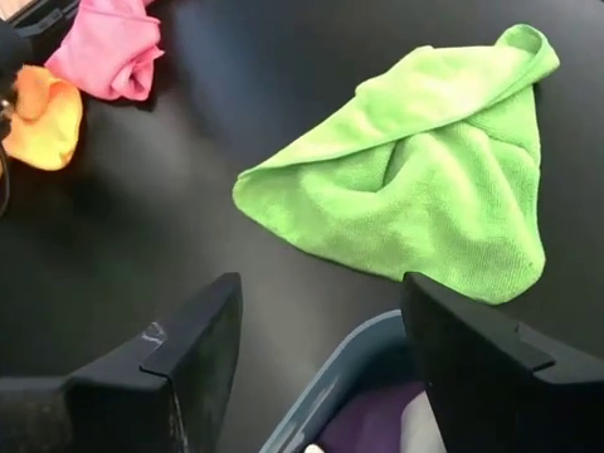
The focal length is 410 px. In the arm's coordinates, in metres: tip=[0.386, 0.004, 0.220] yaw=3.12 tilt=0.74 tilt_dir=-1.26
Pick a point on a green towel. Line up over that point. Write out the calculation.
Green towel: pixel (397, 193)
Where the gripper would land: (375, 331)
Offset right in the picture ≈ 0.015 m
Offset up in the picture ≈ 0.107 m
Picture right, in the arm's axes = (cos(yaw), sin(yaw)) = (cos(3.12), sin(3.12)) = (-1.000, 0.022)
Picture up, in the arm's axes = (-sin(yaw), cos(yaw)) = (-0.022, -1.000)
Move = offset right · picture right + offset up · picture up = 0.015 · (-1.000, 0.022) + 0.107 · (-0.022, -1.000) = (-0.017, -0.107) m
New position = tip + move = (0.386, 0.004) + (-0.017, -0.107) = (0.369, -0.103) m
Length of the move = √((-0.017)² + (-0.107)²) = 0.108 m
Lined up before moving (within 0.02 m)? 0.108 ≥ 0.02, so no
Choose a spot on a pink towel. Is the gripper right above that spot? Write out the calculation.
Pink towel: pixel (102, 58)
Where the gripper would land: (375, 331)
Offset right in the picture ≈ -0.281 m
Offset up in the picture ≈ 0.298 m
Picture right, in the arm's axes = (cos(yaw), sin(yaw)) = (cos(3.12), sin(3.12)) = (-1.000, 0.022)
Picture up, in the arm's axes = (-sin(yaw), cos(yaw)) = (-0.022, -1.000)
Move = offset right · picture right + offset up · picture up = -0.281 · (-1.000, 0.022) + 0.298 · (-0.022, -1.000) = (0.274, -0.304) m
New position = tip + move = (0.386, 0.004) + (0.274, -0.304) = (0.660, -0.300) m
Length of the move = √(0.274² + (-0.304)²) = 0.409 m
Lined up (within 0.02 m)? 0.409 ≥ 0.02, so no
